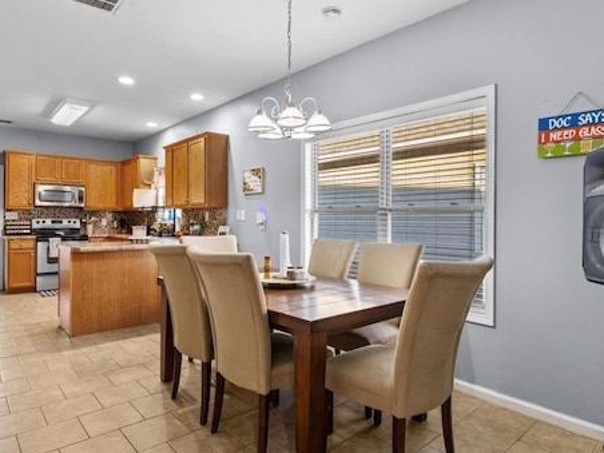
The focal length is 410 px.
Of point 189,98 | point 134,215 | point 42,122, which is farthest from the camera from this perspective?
point 134,215

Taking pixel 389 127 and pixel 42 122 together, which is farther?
pixel 42 122

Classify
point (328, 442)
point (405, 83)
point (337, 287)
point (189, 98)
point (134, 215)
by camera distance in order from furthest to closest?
point (134, 215) > point (189, 98) > point (405, 83) > point (337, 287) > point (328, 442)

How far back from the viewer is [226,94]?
491 centimetres

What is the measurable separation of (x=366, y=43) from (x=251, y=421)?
3.03 metres

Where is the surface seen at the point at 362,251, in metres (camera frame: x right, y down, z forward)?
(0.45, 0.19, 3.11)

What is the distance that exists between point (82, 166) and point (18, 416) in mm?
5609

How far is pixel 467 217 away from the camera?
3.02 metres

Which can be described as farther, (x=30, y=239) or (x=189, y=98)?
(x=30, y=239)

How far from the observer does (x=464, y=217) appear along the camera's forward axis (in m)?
3.03

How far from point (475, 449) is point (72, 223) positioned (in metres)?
7.06

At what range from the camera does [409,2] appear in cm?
286

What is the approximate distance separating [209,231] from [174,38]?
2.75 meters

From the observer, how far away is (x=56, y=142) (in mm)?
7108

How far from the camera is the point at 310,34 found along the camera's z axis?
11.0 ft

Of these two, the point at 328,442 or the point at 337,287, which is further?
the point at 337,287

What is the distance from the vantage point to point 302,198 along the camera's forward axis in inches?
163

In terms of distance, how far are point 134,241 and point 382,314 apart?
4967 millimetres

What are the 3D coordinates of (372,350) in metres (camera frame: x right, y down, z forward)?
(0.36, 0.65, 2.17)

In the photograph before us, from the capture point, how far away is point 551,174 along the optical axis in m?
2.48

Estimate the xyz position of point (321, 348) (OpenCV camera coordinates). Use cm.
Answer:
(8, 53, 182)

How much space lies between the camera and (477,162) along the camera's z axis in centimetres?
292

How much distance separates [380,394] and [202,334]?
1.09 metres
